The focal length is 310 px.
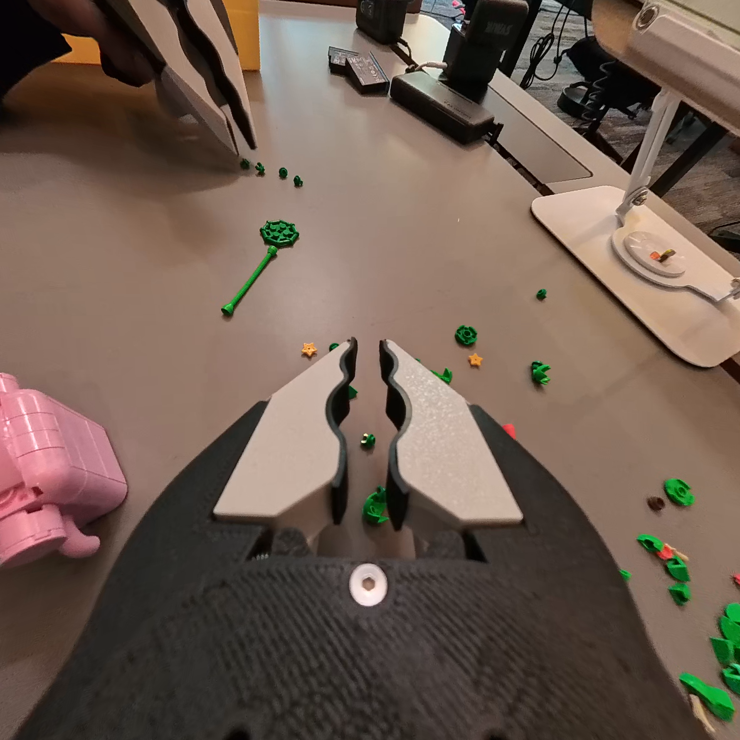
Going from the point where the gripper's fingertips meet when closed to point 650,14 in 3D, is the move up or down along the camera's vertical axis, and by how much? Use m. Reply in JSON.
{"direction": "up", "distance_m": 0.219}

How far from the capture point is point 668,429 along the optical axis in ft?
0.728

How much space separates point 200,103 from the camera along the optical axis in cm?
24.2

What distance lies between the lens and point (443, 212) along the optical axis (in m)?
0.305

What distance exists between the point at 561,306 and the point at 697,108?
146 mm

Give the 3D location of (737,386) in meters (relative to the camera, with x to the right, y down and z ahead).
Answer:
(0.301, 0.013, 0.254)

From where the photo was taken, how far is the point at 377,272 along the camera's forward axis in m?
0.250

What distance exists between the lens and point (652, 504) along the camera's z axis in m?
0.188

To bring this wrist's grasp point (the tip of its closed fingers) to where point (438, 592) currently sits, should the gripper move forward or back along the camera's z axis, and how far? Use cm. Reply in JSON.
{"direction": "back", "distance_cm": 10.4}

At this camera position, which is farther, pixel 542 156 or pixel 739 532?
pixel 542 156

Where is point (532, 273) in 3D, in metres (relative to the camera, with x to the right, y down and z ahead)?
(0.147, -0.088, 0.282)

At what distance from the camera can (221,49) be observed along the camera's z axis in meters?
0.247

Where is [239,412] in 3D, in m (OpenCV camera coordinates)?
(-0.074, 0.024, 0.177)

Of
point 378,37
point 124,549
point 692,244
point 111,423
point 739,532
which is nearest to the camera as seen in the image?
point 124,549

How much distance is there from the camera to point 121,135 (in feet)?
0.912

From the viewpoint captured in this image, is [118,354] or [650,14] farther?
[650,14]

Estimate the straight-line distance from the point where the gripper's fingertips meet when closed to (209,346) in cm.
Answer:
10.8

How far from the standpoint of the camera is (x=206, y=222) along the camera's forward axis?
0.802ft

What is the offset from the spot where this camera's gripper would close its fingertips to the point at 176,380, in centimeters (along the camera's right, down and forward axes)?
(-11.2, 2.1, 2.7)

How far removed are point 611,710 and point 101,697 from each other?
0.064 meters

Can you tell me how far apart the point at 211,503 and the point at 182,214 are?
0.853ft

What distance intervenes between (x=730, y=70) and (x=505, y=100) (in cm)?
37.8

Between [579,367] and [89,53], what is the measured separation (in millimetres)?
555

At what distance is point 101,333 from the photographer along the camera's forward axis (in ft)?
0.610

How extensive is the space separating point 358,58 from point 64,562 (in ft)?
1.867

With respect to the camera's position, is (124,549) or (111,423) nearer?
(124,549)

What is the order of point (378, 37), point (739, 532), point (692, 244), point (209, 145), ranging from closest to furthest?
1. point (739, 532)
2. point (209, 145)
3. point (692, 244)
4. point (378, 37)
